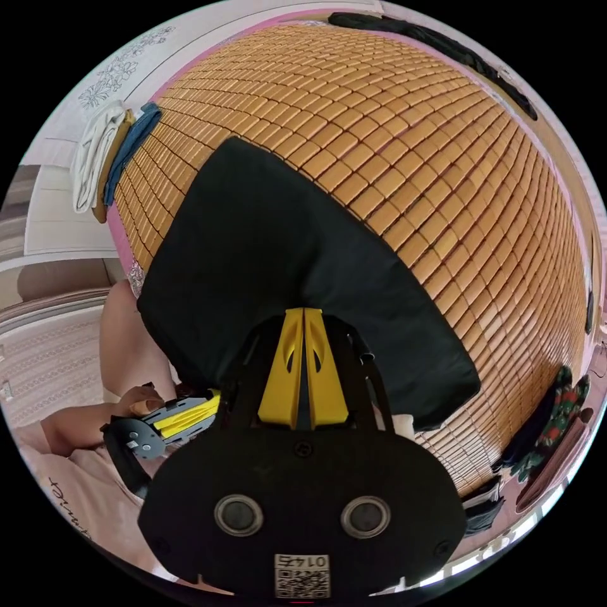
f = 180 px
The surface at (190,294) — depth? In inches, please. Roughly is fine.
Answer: Roughly 10 inches from the viewpoint.
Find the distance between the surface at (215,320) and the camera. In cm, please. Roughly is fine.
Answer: Looks like 26 centimetres.
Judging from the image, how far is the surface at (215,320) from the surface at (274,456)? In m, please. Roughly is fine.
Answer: About 0.25 metres.
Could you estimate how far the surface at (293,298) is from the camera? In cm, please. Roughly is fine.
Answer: That's 22 centimetres.
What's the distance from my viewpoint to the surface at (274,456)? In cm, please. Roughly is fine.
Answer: Approximately 4 centimetres.
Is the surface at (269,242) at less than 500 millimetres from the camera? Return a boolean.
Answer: true
